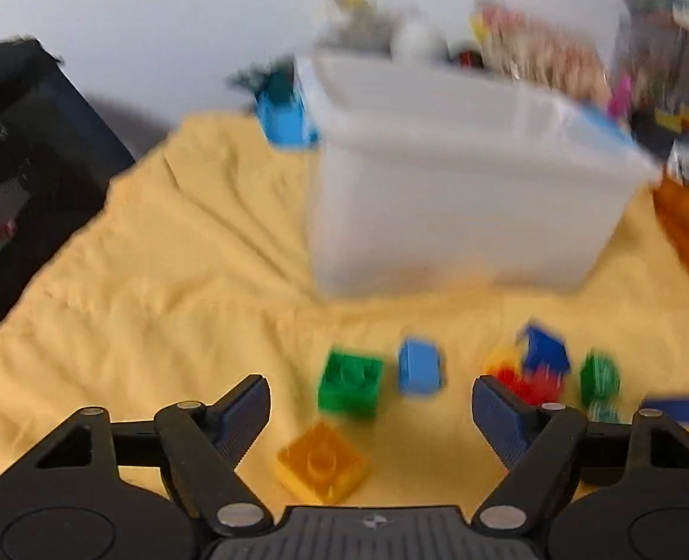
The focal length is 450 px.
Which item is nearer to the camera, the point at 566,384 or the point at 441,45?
the point at 566,384

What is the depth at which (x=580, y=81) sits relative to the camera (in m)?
0.54

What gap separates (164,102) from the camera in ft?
2.58

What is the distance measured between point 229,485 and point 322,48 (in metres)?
0.65

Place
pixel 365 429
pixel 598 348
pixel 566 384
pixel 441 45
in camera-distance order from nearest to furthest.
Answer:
pixel 365 429 → pixel 566 384 → pixel 598 348 → pixel 441 45

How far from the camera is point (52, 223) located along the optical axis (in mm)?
653

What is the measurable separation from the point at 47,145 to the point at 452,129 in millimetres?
775

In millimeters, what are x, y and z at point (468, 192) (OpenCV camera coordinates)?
(74, -52, 256)

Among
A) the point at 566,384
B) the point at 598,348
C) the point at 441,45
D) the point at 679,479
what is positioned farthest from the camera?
the point at 441,45

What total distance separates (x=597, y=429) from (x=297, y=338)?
7.54 inches

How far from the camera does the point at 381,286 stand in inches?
11.69

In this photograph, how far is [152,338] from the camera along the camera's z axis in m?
0.24

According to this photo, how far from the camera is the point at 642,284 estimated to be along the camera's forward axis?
0.36 m

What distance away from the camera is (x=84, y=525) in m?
0.05

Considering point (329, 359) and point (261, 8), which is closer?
point (329, 359)

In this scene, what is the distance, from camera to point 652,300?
0.34 meters

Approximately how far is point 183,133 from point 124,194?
0.13m

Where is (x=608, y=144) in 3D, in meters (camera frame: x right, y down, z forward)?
(0.219, -0.114, 0.311)

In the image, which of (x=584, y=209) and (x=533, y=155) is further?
(x=584, y=209)

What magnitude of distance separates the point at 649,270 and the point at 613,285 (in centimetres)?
6.8

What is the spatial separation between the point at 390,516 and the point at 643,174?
0.30 meters

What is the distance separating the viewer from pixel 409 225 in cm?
26.8

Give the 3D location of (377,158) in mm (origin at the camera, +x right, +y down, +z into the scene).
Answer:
(17, -65, 232)
